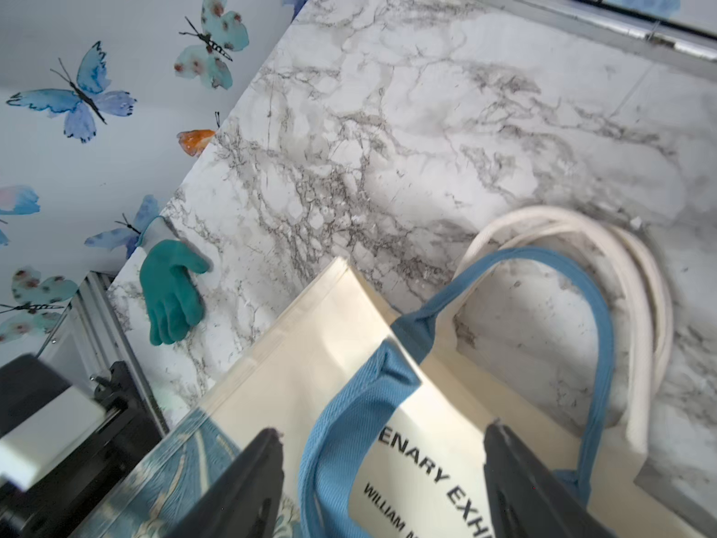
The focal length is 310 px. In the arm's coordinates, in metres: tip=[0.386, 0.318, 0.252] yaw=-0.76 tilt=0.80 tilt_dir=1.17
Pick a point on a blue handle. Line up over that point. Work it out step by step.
Blue handle: at (604, 331)
Going straight down, the gripper lands at: (459, 390)
Offset right in the image ≈ 0.131 m
Offset up in the image ≈ 0.051 m
Image right, in the arm's axes = (cos(yaw), sin(yaw)) = (cos(-0.76), sin(-0.76)) = (0.725, -0.689)
Image up, in the arm's axes = (-sin(yaw), cos(yaw)) = (0.689, 0.725)
Move = offset right × image right + offset up × image up = 0.131 × (0.725, -0.689) + 0.051 × (0.689, 0.725) = (0.130, -0.053) m
Target = tip + move = (0.386, 0.318) + (0.130, -0.053) = (0.516, 0.265) m
Length of the move = √(0.130² + (-0.053)²) = 0.140 m
Already lined up (within 0.02 m)? 0.140 ≥ 0.02, so no
